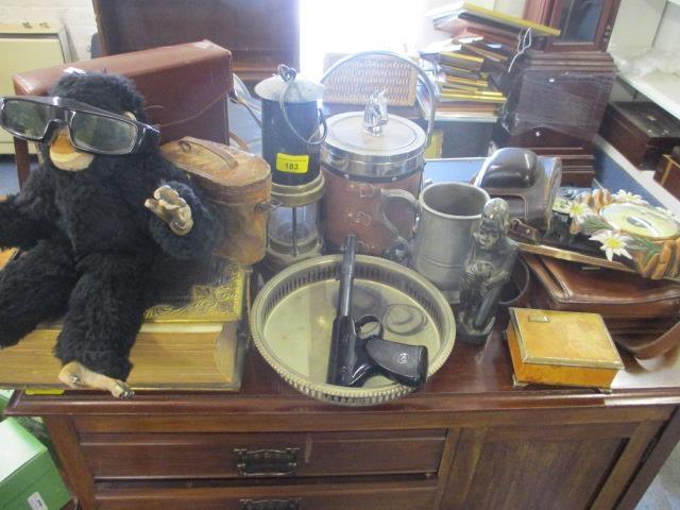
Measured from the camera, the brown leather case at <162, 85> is 1.08 m away.
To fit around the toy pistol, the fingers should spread 0.11 m.
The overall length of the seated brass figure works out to 0.19 m.
